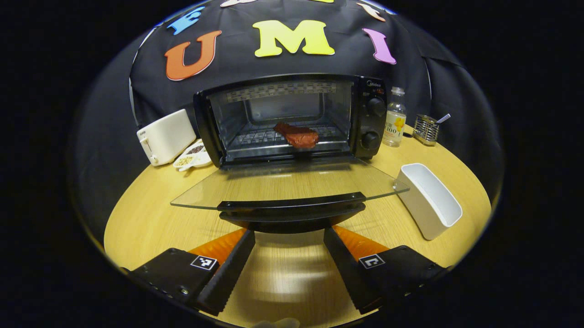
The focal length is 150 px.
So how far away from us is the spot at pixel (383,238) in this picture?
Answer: 5.4 inches
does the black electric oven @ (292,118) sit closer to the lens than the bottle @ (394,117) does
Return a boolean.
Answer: false
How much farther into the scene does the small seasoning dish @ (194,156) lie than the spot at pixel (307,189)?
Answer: 4.6 inches
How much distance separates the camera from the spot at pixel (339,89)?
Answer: 9.2 inches
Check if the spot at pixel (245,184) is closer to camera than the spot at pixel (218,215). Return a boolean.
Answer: false
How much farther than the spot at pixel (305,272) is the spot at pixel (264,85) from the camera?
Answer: 2.6 inches
